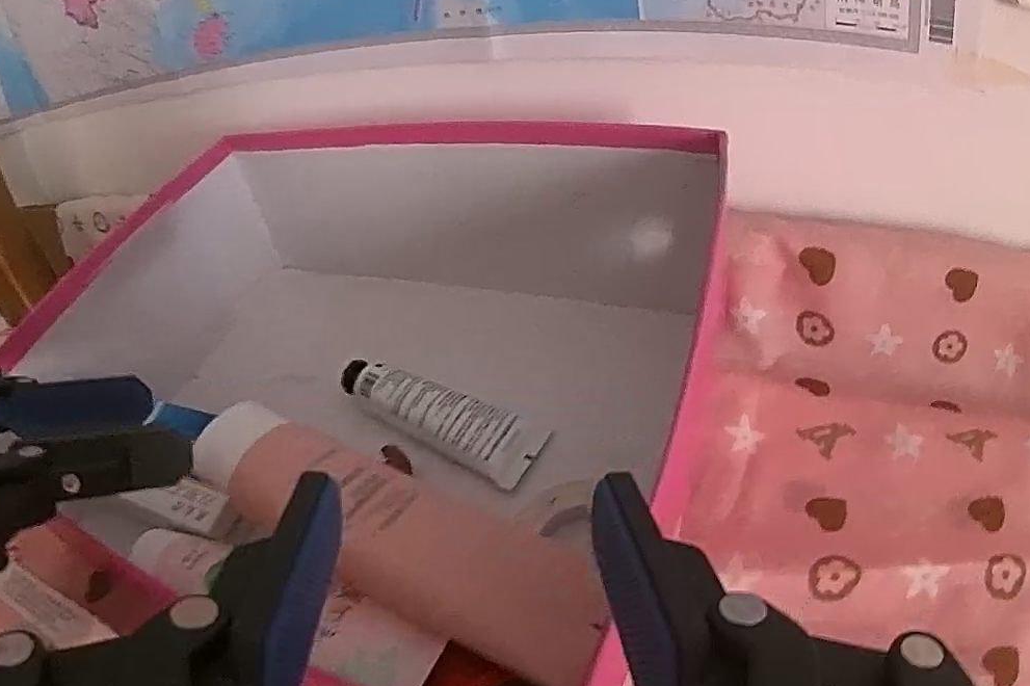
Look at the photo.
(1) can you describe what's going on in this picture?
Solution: a gripper with dark fingers is reaching over an open box with a pink rim and a pale inside, which holds some tubes and other items. to the right there's pink fabric with hearts, stars and flowers, and what looks like a map is on the wall behind.
(2) Say which is more distant from the camera: the object seen at [566, 503] or the pink tube seen at [426, 529].
Solution: the object seen at [566, 503]
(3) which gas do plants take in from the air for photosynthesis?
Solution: carbon dioxide
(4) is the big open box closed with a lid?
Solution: no, it's open at the top and you can see right inside.
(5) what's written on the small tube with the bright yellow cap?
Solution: the small tube with printed text actually has a black cap, and its writing is too blurry to read.
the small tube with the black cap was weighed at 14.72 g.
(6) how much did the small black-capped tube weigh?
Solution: 14.72 g
